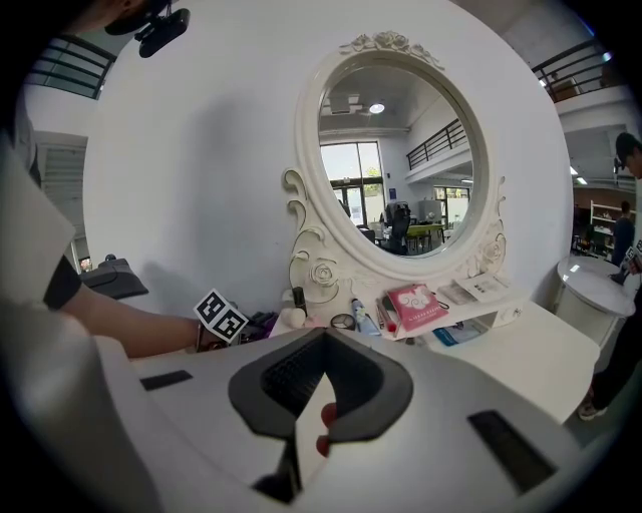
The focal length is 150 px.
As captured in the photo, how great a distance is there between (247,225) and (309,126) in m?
0.262

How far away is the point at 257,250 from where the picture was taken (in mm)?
358

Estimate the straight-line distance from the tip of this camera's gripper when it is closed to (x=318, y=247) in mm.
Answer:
229

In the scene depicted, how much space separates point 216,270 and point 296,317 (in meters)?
0.272

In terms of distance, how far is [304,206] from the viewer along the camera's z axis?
0.978 ft

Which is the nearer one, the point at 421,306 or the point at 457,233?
the point at 421,306

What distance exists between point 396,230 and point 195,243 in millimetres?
3106

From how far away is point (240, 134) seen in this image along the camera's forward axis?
0.911 feet

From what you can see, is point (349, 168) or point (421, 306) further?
point (349, 168)

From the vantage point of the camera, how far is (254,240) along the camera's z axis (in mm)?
351

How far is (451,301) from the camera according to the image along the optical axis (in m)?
0.292

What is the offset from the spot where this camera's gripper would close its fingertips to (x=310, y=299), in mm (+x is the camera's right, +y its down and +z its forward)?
(-27, 49, 239)

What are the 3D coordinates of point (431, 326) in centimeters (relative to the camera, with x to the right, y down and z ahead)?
(20.3, 13.5, 23.9)

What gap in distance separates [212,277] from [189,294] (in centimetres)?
13.9

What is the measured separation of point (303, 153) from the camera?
10.54 inches

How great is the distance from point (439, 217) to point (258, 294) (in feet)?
17.410

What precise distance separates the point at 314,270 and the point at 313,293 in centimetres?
5.9

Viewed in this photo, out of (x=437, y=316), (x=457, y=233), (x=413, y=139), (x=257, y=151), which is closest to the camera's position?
(x=437, y=316)

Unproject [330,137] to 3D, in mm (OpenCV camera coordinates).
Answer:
(168, -3660, 4014)

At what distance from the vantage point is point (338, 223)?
30.0cm

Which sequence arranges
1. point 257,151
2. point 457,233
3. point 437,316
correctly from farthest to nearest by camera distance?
1. point 457,233
2. point 257,151
3. point 437,316

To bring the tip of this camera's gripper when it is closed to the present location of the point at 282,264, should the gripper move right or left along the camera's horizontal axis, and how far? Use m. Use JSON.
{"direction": "left", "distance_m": 0.100}

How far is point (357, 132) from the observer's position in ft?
12.759

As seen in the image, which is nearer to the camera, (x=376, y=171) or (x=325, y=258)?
(x=325, y=258)

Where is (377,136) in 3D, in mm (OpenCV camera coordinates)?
(1652, -3744, 3917)

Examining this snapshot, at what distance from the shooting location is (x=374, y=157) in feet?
13.930

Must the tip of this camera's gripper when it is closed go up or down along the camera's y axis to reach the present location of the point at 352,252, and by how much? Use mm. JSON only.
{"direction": "up", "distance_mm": 58}
